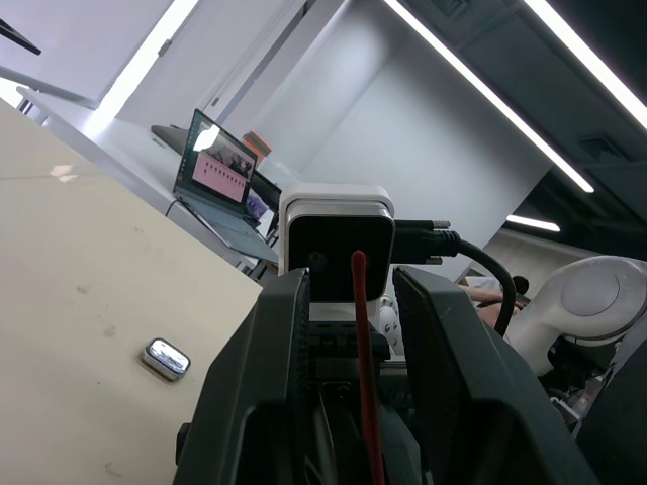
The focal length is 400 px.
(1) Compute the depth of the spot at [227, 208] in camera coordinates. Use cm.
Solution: 122.2 cm
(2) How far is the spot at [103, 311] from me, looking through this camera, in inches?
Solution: 13.5 in
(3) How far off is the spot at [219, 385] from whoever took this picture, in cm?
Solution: 6.2 cm
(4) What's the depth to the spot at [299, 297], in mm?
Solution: 80 mm
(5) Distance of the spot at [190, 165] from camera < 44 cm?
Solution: No
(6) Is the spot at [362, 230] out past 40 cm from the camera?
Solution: No
